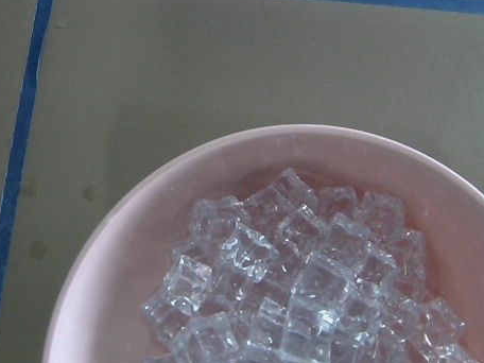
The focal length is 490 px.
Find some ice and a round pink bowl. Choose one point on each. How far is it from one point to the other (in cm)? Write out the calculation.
Ice: at (188, 280), depth ≈ 24.0 cm
Round pink bowl: at (483, 266), depth ≈ 21.4 cm
Offset across the image ≈ 13.2 cm
Depth offset = 24.0 − 21.4 = 2.6 cm
Total distance = √(offset across the image² + depth offset²) = √(13.2² + 2.6²) = 13.5 cm
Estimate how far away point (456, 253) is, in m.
0.229
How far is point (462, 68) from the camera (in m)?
0.295
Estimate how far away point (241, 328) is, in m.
0.236
